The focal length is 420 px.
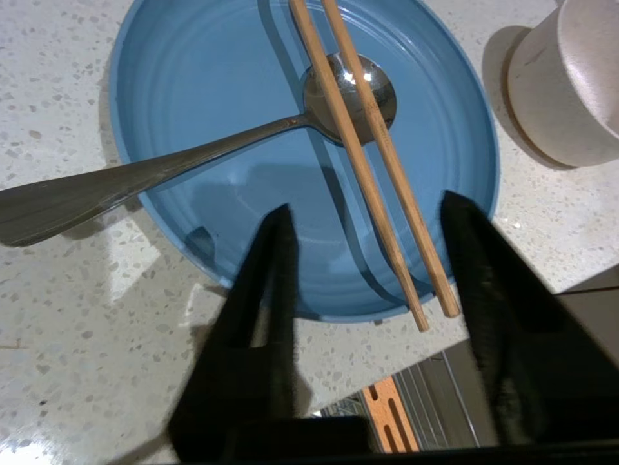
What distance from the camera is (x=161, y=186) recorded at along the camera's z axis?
19.9cm

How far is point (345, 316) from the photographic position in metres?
0.19

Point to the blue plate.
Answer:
(218,84)

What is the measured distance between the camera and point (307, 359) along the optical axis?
8.32 inches

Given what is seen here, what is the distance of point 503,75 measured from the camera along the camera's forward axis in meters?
0.31

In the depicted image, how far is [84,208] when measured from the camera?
188mm

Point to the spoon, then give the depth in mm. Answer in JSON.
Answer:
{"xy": [121, 174], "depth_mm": 190}

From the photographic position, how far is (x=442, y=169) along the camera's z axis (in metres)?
0.25

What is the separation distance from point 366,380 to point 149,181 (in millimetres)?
143

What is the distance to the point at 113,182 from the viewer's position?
0.621 ft

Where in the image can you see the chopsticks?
(365, 175)

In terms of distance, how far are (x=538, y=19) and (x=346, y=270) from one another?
0.29 metres

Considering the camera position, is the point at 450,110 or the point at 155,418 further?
the point at 450,110

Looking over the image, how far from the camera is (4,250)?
0.19 m

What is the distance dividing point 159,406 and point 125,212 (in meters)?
0.09

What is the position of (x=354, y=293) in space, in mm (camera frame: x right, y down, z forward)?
(23, 31, 214)

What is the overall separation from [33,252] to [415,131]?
21.2 centimetres

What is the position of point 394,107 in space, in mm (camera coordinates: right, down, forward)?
(51, -75, 253)
